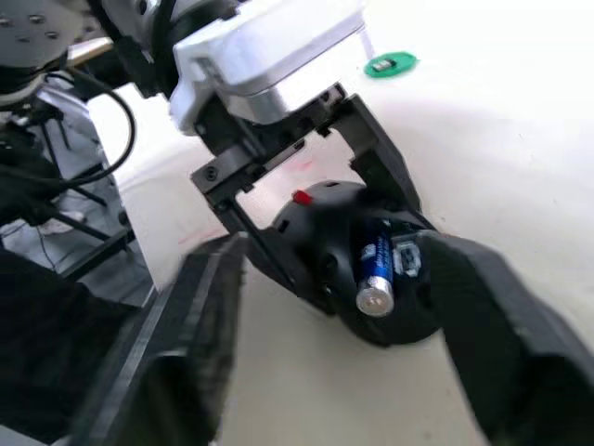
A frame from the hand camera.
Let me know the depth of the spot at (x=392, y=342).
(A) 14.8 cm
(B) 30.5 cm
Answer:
A
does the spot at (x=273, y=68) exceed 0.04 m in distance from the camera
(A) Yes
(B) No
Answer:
A
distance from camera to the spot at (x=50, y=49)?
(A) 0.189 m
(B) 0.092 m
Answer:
A
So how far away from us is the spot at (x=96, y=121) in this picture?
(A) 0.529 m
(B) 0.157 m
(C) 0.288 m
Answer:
A
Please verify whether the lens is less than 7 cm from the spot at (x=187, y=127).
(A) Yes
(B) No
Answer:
B
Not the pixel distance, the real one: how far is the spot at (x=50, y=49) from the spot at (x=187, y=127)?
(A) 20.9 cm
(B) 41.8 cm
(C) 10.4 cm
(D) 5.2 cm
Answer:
C
